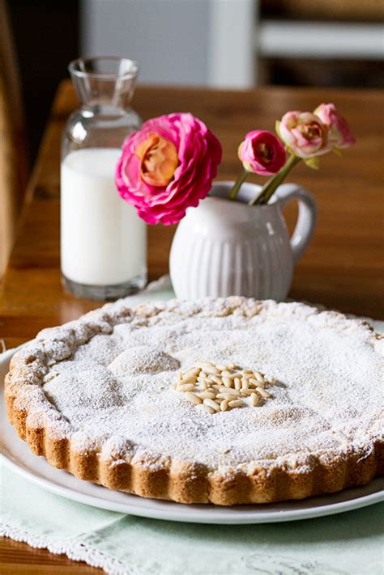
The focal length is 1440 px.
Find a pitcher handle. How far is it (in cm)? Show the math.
Position in the image: (302, 217)
Edges: (295, 183), (297, 261)
Size in the image = sqrt((297 - 295)^2 + (261 - 183)^2) = 78 px
Real size ≈ 6.5 cm
Depth = focal length * real size / size in the image = 1440 * 6.5 / 78 = 120.0 cm
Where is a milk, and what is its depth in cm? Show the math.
Position in the image: (98, 222)
Edges: (83, 150), (111, 284)
Size in the image = sqrt((111 - 83)^2 + (284 - 150)^2) = 137 px
Real size ≈ 11.4 cm
Depth = focal length * real size / size in the image = 1440 * 11.4 / 137 = 119.8 cm
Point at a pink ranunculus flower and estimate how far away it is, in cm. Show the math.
Position in the image: (168, 167)
Edges: (138, 212), (200, 120)
Size in the image = sqrt((200 - 138)^2 + (212 - 120)^2) = 111 px
Real size ≈ 8.3 cm
Depth = focal length * real size / size in the image = 1440 * 8.3 / 111 = 107.7 cm
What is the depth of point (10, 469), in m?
0.93
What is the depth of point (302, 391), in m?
0.97
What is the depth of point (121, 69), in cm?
120.0
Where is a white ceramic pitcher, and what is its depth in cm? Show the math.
Position in the image: (241, 243)
Edges: (171, 272), (315, 213)
Size in the image = sqrt((315 - 171)^2 + (272 - 213)^2) = 156 px
Real size ≈ 12.5 cm
Depth = focal length * real size / size in the image = 1440 * 12.5 / 156 = 115.4 cm
